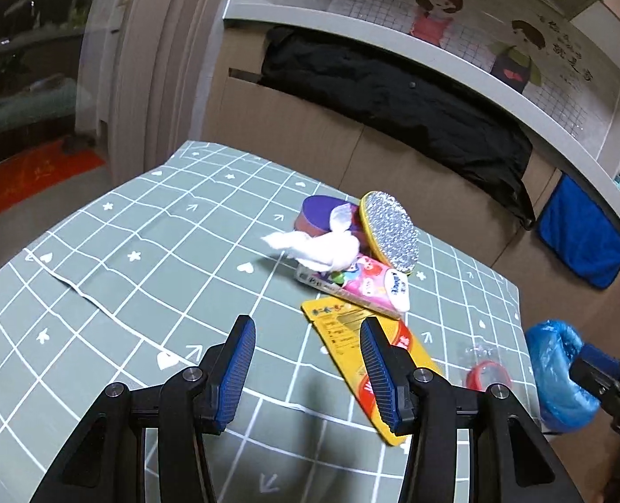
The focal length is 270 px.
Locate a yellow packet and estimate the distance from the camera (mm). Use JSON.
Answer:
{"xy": [345, 344], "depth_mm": 213}

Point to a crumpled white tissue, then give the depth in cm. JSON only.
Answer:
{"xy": [318, 245], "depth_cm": 23.6}

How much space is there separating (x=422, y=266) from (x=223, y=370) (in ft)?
1.037

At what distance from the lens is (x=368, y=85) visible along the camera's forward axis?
50.9cm

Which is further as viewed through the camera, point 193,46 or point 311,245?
point 193,46

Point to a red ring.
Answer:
(487,373)

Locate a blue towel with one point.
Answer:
(583, 243)

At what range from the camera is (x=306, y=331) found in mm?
215

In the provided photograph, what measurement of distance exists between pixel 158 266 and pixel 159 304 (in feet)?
0.133

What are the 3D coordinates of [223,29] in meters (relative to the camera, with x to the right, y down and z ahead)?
(-0.249, -0.652, 0.571)

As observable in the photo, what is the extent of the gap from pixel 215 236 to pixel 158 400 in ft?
0.703

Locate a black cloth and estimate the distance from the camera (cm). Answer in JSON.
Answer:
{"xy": [393, 98], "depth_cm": 49.7}

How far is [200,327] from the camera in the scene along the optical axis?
18.5cm

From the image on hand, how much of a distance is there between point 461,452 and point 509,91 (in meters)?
0.603

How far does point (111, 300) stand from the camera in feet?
0.553

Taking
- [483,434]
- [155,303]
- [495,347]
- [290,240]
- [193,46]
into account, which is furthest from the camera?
[193,46]

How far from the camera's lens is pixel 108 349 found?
141 millimetres

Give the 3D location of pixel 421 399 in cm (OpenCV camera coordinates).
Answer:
(3.3, 4.4, 6.7)

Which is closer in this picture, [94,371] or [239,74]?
[94,371]

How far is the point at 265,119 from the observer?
2.201 ft

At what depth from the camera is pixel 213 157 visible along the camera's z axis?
403 mm

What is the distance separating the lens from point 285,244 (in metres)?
0.227

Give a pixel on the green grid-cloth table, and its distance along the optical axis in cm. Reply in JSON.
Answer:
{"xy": [128, 261], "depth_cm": 20.0}
